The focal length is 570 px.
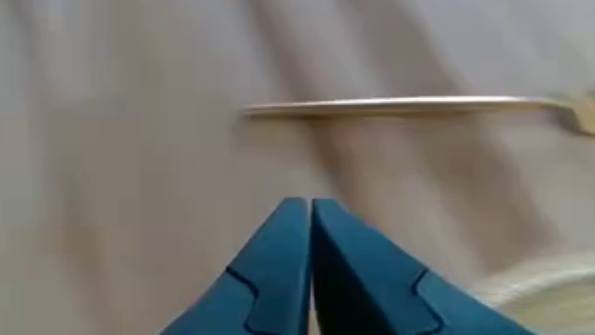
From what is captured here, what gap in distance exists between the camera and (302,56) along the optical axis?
25.9 cm

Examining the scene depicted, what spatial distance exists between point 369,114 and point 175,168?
0.294 ft

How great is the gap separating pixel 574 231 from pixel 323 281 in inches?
7.77

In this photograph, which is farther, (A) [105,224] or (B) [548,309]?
(B) [548,309]

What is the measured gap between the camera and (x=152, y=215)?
0.208 metres

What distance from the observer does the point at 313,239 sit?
0.090m

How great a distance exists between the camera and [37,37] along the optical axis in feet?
0.751

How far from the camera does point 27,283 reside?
7.33 inches

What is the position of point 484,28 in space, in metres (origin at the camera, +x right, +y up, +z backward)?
(0.097, 0.073, -0.298)

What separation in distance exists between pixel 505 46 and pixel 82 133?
0.212 meters

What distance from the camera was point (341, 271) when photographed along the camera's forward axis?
0.271 ft

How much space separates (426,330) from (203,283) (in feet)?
0.488

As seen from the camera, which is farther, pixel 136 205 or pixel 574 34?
pixel 574 34

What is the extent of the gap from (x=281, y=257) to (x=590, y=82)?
0.272m

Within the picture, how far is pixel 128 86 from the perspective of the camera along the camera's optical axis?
22.9 centimetres

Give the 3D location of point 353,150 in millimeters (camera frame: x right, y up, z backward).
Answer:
(23, 7, -242)

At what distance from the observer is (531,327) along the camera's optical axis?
224mm

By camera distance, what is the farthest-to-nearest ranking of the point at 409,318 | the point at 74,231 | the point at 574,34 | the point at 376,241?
the point at 574,34 > the point at 74,231 > the point at 376,241 > the point at 409,318

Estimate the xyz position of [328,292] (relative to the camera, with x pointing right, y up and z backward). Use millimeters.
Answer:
(5, -19, -90)

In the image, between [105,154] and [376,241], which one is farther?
[105,154]

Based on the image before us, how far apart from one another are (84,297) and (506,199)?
17.5cm

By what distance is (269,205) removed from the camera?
0.222 metres

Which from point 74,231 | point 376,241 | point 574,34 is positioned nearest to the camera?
point 376,241
